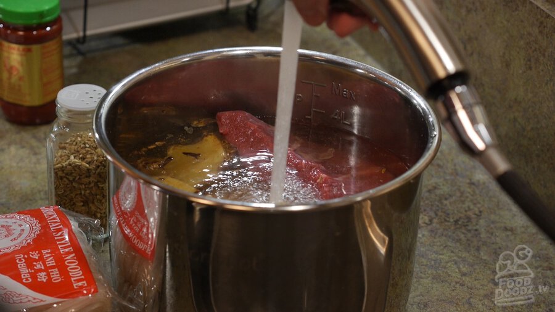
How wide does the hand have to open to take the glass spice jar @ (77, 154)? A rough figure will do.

40 millimetres.

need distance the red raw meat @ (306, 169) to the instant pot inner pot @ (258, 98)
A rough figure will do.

76 millimetres.

